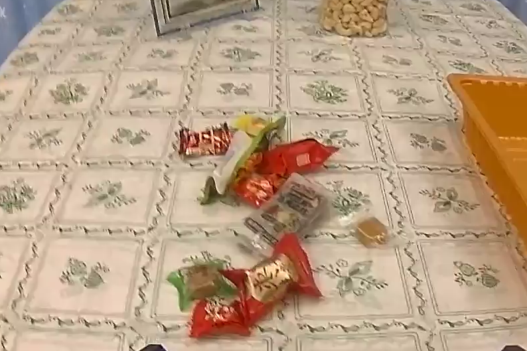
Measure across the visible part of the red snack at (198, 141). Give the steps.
Real size ≈ 4.9 cm
Opposite edges: (178, 143), (231, 138)
Apparent size = √((231 - 178)² + (143 - 138)²) = 53 px
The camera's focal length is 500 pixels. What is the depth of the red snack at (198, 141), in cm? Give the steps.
Depth = focal length · real size / apparent size = 500 · 4.9 / 53 = 46.2 cm
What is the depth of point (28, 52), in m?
0.55
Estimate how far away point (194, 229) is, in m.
0.38
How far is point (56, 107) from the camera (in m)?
0.48
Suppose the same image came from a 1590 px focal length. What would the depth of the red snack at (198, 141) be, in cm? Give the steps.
Depth = focal length · real size / apparent size = 1590 · 4.9 / 53 = 147.0 cm
